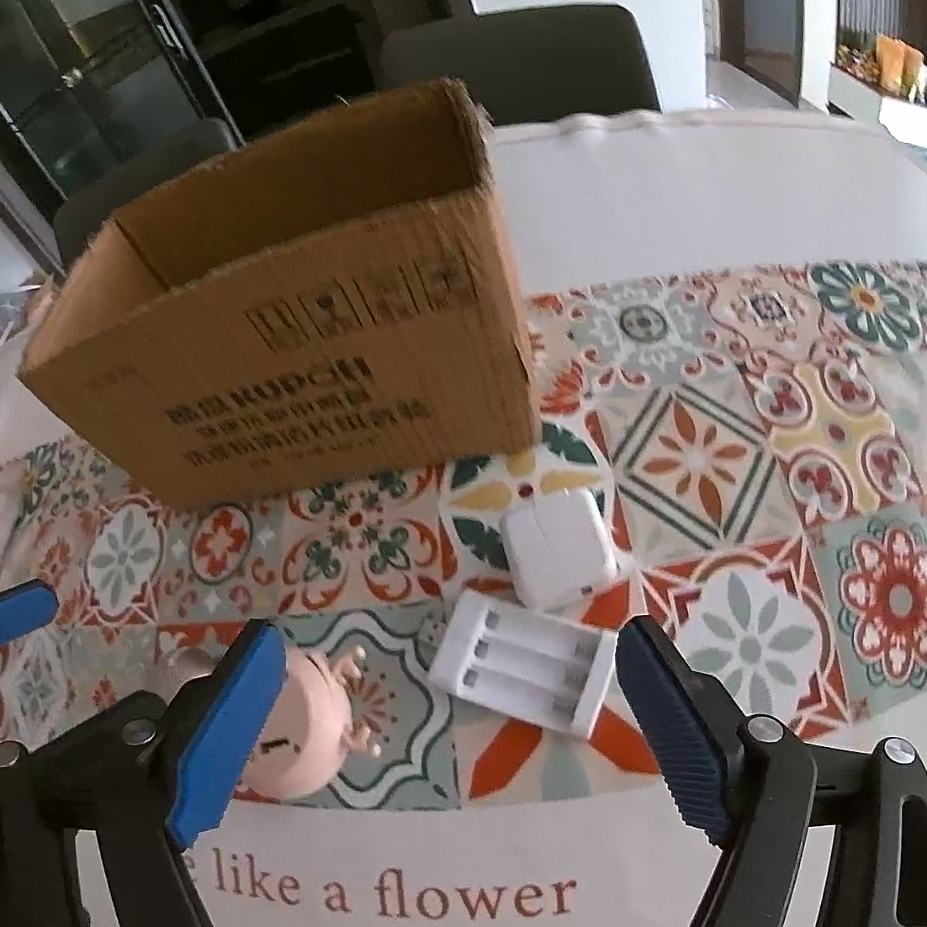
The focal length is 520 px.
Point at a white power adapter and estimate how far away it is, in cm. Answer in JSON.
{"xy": [559, 547], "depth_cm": 21.2}
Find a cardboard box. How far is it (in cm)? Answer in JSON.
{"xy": [303, 311], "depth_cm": 17.2}
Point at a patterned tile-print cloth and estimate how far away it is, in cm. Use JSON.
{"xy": [850, 479], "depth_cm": 21.4}
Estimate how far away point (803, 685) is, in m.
0.179
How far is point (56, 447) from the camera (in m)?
0.400
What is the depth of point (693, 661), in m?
0.200
